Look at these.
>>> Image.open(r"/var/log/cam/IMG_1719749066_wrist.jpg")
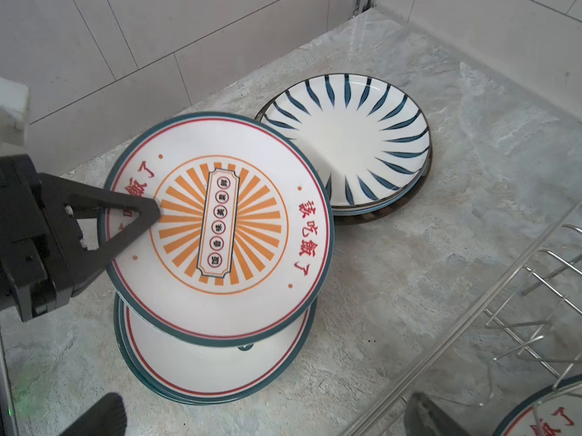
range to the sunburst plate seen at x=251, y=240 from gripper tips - 16.8 cm
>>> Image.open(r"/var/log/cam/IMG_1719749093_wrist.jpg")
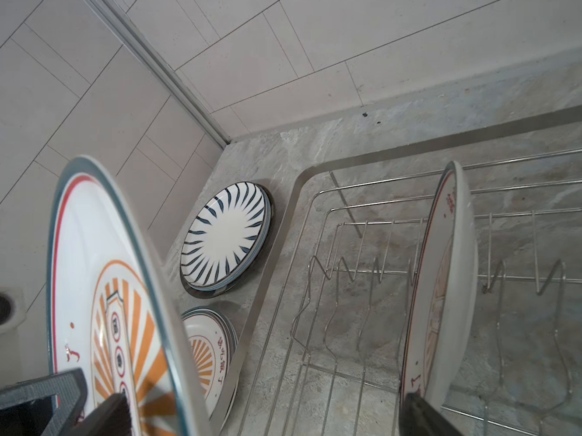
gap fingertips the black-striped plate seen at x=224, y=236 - 44.6 cm
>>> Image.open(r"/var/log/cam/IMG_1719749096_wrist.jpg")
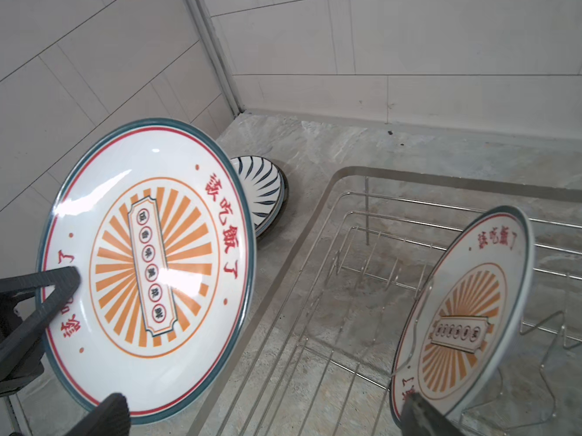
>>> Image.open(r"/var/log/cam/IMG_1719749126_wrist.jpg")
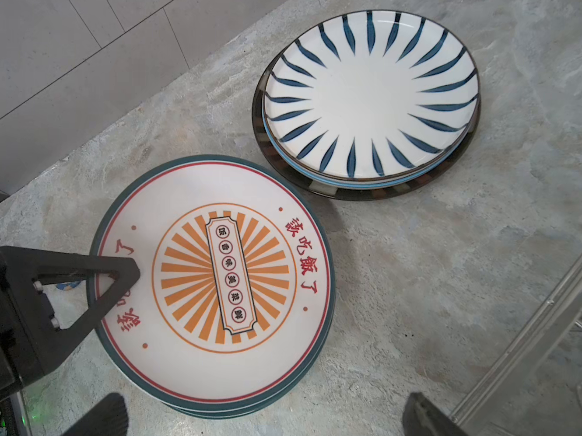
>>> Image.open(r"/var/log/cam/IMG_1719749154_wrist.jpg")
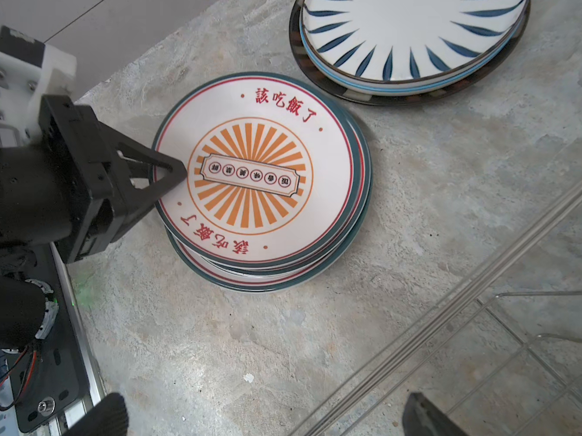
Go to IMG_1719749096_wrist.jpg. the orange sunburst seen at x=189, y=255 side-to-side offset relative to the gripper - Left 4.6 cm
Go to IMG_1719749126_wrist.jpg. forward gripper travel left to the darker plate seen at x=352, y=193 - 20.3 cm
